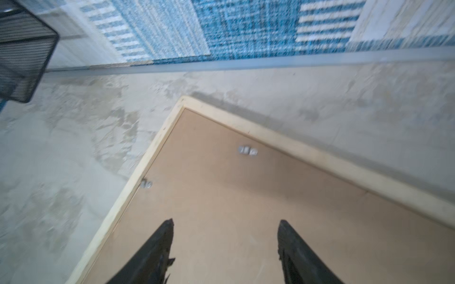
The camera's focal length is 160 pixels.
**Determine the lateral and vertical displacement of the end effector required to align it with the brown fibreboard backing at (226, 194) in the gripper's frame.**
right by 0.4 centimeters and down by 5.3 centimeters

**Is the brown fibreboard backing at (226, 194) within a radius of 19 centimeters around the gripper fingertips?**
yes

